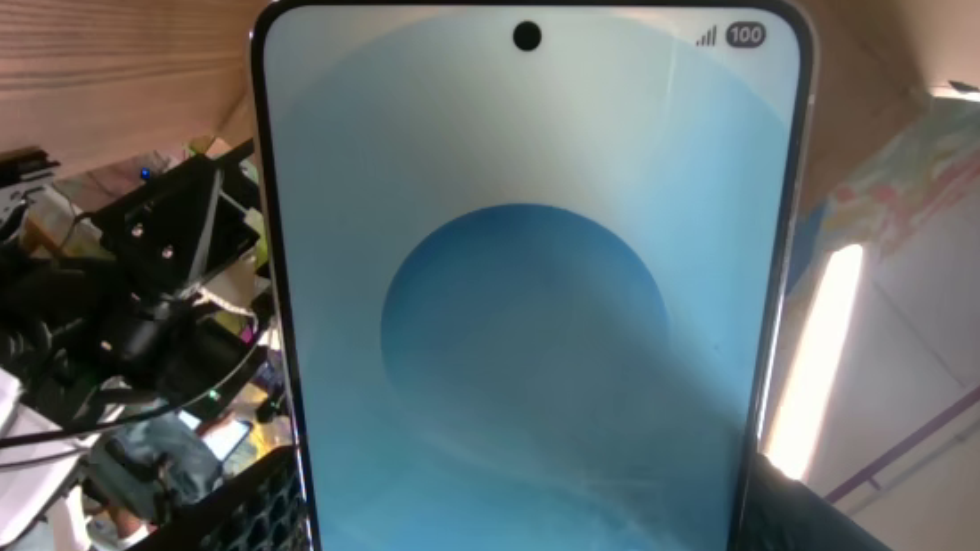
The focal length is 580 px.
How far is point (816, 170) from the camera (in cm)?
96.7
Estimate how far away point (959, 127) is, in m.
2.834
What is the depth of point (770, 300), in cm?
8.0
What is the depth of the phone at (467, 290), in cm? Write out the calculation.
True size: about 7.1 cm
Edges: (275, 290), (779, 290)
Size in pixels = 779 - 275 = 504 px
Depth = focal length * true size / size in pixels = 580 * 7.1 / 504 = 8.2 cm
